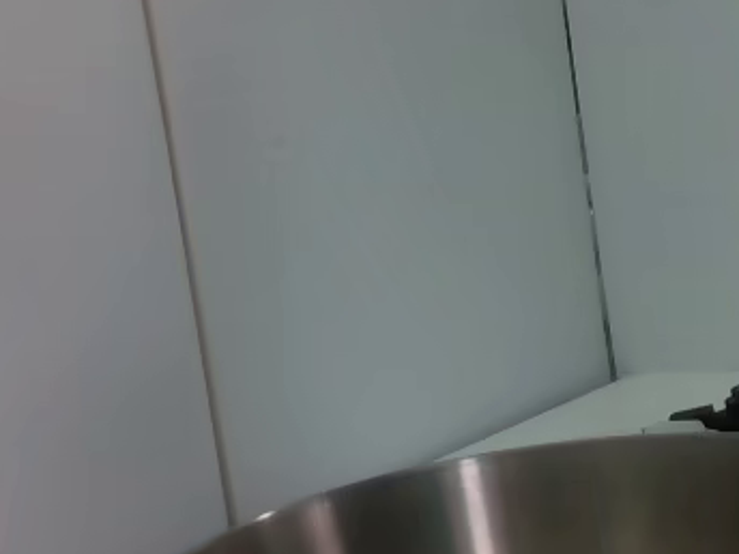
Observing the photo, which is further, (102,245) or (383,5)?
(383,5)

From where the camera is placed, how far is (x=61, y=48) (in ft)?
2.07

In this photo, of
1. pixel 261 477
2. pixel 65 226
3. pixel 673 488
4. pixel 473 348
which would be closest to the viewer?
pixel 673 488

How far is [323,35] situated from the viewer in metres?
0.76

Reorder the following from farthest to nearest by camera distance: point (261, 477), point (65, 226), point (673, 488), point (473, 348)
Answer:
point (473, 348) > point (261, 477) > point (65, 226) > point (673, 488)

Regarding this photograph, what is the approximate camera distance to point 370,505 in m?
0.41

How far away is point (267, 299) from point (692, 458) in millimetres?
362

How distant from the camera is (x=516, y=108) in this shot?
2.951 feet

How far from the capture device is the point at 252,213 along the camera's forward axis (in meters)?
0.72

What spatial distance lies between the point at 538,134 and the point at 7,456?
46.0 centimetres

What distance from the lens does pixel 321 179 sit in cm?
75.7

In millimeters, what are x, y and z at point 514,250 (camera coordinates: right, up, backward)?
(100, 19, -896)

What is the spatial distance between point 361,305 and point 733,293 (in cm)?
30.0

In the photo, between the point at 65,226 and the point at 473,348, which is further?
the point at 473,348

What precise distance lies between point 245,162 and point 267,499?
186 millimetres

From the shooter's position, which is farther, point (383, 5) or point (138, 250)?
point (383, 5)

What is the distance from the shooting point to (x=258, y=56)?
28.44 inches

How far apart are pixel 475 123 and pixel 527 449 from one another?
473mm

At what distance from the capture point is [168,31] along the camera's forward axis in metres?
0.68

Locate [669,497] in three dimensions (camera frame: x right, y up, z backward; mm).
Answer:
(93, -69, -404)

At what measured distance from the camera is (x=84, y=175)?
2.093ft

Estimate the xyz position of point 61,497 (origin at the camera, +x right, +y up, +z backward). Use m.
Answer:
(-0.145, -0.104, -0.626)

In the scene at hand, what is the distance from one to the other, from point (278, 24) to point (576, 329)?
0.35 meters
